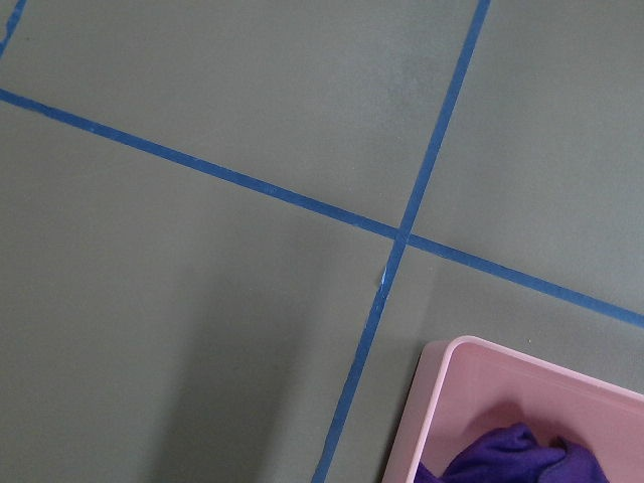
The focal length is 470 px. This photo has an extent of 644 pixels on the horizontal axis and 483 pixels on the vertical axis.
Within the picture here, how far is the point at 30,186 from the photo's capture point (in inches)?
16.06

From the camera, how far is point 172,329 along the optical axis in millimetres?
391

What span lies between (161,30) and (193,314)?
26.1 cm

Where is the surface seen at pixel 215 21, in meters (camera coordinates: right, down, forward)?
(-0.099, -0.201, 0.429)

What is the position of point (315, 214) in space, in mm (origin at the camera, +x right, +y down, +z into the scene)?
(-7, -22, 404)

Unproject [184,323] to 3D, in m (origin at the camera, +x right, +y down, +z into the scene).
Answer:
(-0.117, 0.070, 0.392)

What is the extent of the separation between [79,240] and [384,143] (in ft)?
0.913

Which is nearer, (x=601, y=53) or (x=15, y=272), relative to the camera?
(x=15, y=272)

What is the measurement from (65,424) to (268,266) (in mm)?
210

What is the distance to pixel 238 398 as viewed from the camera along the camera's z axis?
1.260ft

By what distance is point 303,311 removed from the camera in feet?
1.291

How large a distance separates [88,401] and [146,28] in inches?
13.12

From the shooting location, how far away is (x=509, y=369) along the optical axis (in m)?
0.382

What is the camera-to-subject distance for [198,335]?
1.283 feet

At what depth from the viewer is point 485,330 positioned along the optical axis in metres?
0.391

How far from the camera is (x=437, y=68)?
0.422 meters

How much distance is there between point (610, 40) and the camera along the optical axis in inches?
16.75

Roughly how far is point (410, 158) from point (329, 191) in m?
0.077

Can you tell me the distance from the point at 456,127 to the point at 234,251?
22.4 cm

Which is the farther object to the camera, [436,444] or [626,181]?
[626,181]

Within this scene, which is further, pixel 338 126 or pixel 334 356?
pixel 338 126
